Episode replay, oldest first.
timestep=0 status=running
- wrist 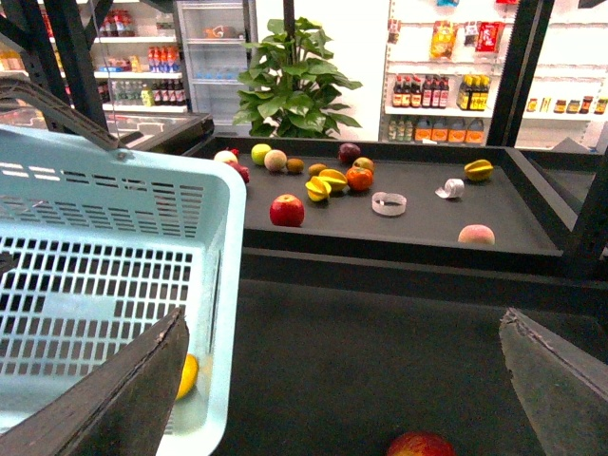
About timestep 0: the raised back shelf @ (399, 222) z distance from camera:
104.7 centimetres
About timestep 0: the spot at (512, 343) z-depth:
9.3 centimetres
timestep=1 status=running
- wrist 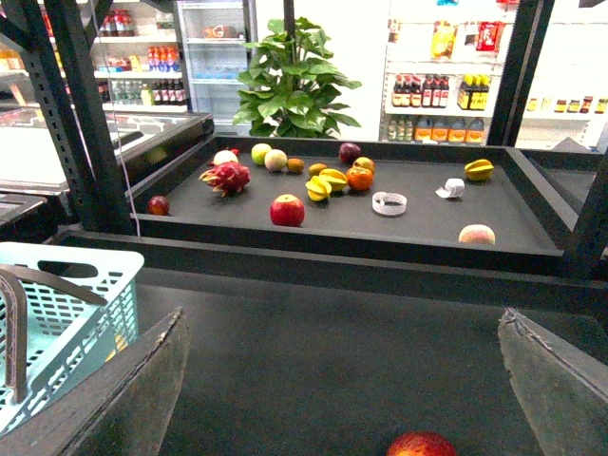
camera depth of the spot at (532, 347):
8.4 centimetres
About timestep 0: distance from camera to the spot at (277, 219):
100.5 centimetres
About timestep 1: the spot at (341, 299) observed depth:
77.4 centimetres
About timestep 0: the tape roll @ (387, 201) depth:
113.1 centimetres
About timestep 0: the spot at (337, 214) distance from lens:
109.6 centimetres
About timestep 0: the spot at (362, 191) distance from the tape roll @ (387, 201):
12.8 centimetres
